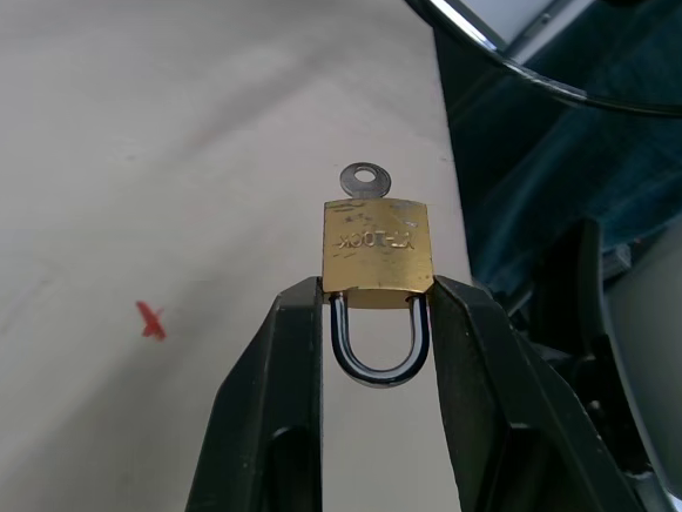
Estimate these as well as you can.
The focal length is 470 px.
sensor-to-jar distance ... Not found.
brass padlock visible ... YES.
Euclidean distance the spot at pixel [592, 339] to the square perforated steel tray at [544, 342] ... Not in this picture.
